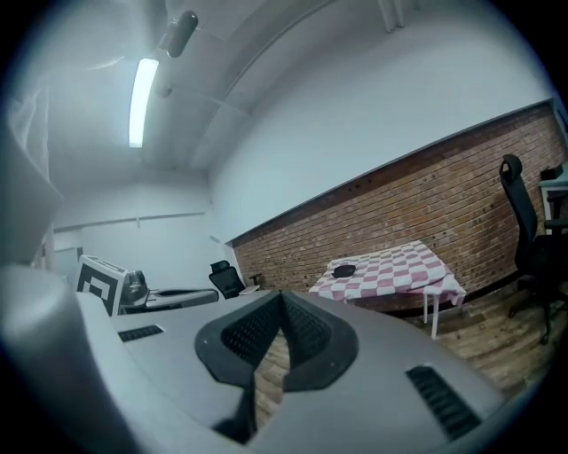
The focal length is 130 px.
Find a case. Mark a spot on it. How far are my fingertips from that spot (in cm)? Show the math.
Where the fingertips would meet: pixel (276, 289), depth ≈ 10.7 cm
Case: pixel (344, 270), depth ≈ 86.2 cm
Forward = object depth - fingertip depth = 86.2 - 10.7 = 75.5 cm
Right of the fingertips ≈ 42.4 cm
Down from the fingertips ≈ 25.9 cm
Straight-line distance = sqrt(forward^2 + right^2 + down^2) = sqrt(75.5^2 + 42.4^2 + 25.9^2) = 90.4 cm
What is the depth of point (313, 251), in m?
1.48
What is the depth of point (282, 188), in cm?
147.9
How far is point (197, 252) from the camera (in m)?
2.21
